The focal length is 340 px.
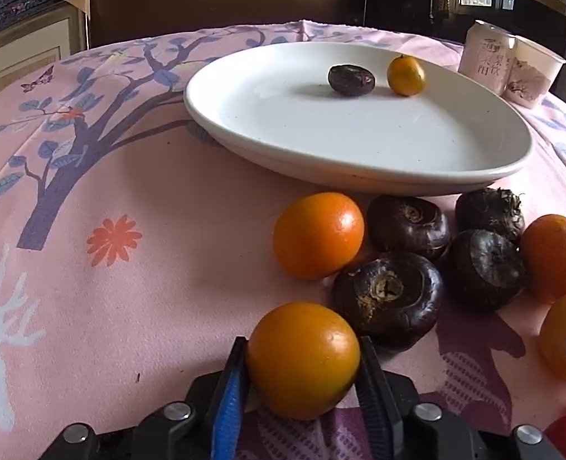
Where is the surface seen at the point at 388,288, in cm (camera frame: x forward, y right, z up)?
(12.7, 4.1, -2.2)

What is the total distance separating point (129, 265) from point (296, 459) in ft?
0.374

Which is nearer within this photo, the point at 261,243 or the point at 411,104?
the point at 261,243

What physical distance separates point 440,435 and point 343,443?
5.2 cm

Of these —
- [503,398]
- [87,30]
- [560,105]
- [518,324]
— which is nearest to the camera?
[503,398]

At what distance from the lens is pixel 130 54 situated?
0.383m

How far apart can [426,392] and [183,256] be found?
0.122 meters

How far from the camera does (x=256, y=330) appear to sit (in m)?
0.105

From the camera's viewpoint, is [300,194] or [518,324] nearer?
[518,324]

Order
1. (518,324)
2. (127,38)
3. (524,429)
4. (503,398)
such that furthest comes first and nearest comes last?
(127,38)
(518,324)
(503,398)
(524,429)

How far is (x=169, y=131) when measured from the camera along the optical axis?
0.236 m

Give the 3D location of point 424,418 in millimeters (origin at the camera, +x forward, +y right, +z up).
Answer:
(67, 33, -44)

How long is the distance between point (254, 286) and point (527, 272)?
0.132 meters

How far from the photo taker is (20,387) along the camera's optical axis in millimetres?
105

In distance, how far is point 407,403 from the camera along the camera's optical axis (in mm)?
76

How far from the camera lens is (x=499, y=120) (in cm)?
22.9

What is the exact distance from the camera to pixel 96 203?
184 mm

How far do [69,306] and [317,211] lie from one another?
0.396 feet

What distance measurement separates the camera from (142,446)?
60 millimetres

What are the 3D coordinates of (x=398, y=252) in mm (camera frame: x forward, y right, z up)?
(138, 48, -9)

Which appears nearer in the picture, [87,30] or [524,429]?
[524,429]

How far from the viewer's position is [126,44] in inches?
16.35

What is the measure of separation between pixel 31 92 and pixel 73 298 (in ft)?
1.253
